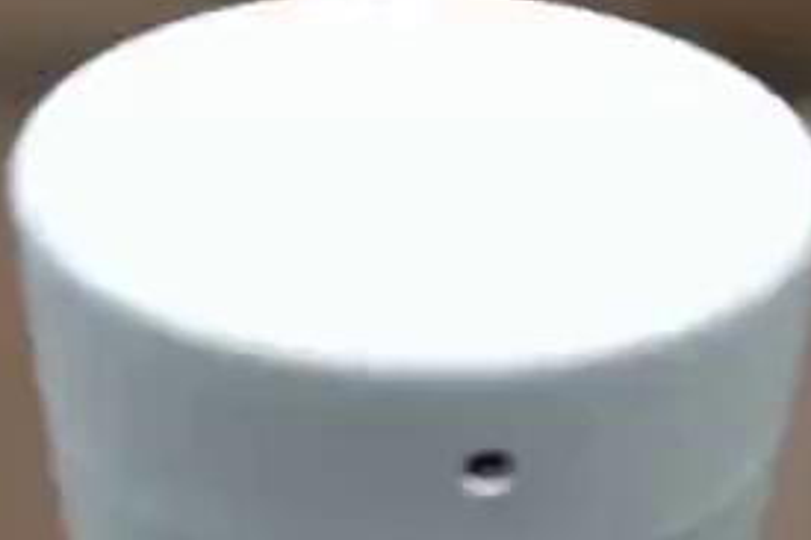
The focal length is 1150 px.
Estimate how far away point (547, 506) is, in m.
0.08
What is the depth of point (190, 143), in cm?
8.9
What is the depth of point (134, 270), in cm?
7.6
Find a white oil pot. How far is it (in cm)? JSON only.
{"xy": [423, 452], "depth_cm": 7.4}
